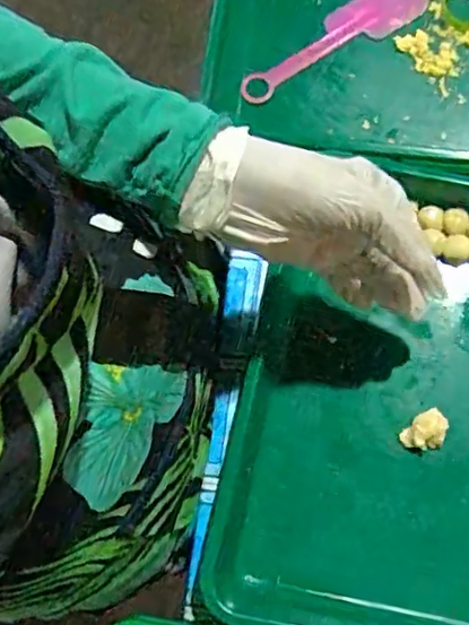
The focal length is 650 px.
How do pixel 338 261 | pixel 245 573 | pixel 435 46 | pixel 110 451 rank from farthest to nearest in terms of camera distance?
pixel 435 46 → pixel 245 573 → pixel 338 261 → pixel 110 451

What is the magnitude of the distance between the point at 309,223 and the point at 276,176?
0.031 metres

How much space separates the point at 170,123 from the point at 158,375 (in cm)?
13.6

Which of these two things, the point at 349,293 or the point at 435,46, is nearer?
the point at 349,293

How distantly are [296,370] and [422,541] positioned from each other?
0.165 metres

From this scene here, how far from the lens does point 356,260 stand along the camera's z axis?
427 mm

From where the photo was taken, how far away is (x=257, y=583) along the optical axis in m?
0.489

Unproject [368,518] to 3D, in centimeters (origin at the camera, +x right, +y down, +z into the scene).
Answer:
(10.6, 16.0, 50.0)

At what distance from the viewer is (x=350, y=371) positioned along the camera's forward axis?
1.705 ft

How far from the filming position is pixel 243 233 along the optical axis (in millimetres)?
370

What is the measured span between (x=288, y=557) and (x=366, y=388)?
142 millimetres

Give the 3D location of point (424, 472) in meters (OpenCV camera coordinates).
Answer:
(0.151, 0.128, 0.502)

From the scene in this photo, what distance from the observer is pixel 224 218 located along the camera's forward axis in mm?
365

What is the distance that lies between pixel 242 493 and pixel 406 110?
35.0 centimetres

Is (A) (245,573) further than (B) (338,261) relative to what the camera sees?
Yes

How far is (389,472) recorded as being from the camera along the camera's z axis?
50.7 centimetres

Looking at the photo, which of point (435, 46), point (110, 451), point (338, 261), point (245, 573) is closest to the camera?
point (110, 451)

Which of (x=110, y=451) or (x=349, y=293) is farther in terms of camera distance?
(x=349, y=293)

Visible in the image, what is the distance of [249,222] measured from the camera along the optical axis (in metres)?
0.365

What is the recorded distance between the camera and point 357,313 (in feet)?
1.706

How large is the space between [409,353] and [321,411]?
0.086 meters

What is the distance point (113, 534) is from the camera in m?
0.390

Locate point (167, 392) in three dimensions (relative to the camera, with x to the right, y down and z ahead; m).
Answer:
(-0.035, 0.045, 0.382)
